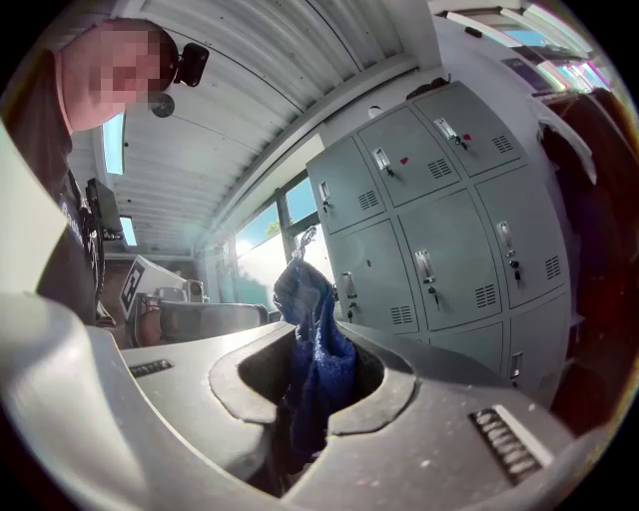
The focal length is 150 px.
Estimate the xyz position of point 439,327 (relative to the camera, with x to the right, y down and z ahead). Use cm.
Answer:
(40.3, 25.1, 39.3)

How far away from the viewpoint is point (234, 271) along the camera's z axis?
2.894 m

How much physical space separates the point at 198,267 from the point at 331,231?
176.18 inches

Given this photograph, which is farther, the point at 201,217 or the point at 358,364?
the point at 201,217

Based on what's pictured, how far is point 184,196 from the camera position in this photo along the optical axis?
186.4 cm

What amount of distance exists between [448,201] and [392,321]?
46.3cm

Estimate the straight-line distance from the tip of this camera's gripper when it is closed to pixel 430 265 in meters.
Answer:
0.490

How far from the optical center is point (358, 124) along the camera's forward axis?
1062 millimetres

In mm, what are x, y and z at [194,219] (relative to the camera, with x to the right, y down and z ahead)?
(-2547, -693, 2526)

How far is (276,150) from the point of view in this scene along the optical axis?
149.5 centimetres

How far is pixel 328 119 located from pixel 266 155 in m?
0.844

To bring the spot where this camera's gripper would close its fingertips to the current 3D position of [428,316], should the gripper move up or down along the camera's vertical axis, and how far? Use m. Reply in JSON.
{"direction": "down", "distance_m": 0.162}

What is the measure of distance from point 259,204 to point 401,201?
7.509 ft

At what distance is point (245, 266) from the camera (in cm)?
269.8

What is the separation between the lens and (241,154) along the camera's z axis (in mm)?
1587

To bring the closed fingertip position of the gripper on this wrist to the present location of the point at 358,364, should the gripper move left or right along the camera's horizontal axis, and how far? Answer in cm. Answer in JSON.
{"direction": "right", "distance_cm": 2.9}

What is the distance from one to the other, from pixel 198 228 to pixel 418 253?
3975mm

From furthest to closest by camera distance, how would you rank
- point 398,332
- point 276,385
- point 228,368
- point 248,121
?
point 248,121 → point 398,332 → point 276,385 → point 228,368

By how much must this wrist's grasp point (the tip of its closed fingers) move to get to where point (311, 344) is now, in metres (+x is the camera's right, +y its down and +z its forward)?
(0.002, 0.005, -0.021)

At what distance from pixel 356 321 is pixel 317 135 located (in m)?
1.687

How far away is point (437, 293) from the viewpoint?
0.407 meters

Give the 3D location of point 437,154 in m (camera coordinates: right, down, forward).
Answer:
(0.429, -0.357, 0.402)

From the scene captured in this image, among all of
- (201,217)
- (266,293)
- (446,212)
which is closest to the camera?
(446,212)

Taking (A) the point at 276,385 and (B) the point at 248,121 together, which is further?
(B) the point at 248,121

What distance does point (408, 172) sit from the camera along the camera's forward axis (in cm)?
46.8

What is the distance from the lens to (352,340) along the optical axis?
7.6 centimetres
